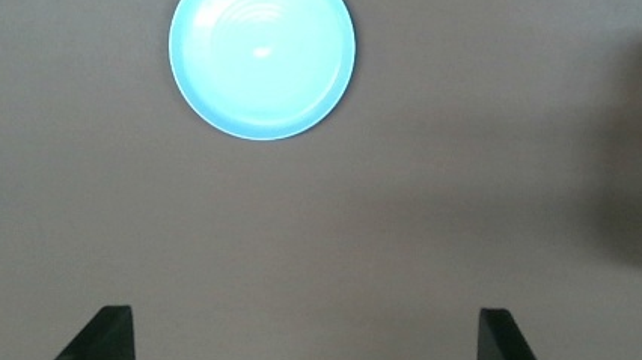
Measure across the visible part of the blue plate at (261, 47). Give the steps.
True size: about 18.6 cm
Edge pixels: (169, 46), (356, 46)
Size in the image = 356 - 169 = 187 px
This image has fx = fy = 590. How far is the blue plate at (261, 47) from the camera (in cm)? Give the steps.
Distance from the camera = focal length * true size / size in the image = 590 * 18.6 / 187 = 58.7 cm
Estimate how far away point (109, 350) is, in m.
0.14
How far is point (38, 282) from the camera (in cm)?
62.5
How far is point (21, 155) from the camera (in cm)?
61.0
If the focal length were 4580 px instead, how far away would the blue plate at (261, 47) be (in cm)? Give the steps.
Distance from the camera = focal length * true size / size in the image = 4580 * 18.6 / 187 = 455.6 cm
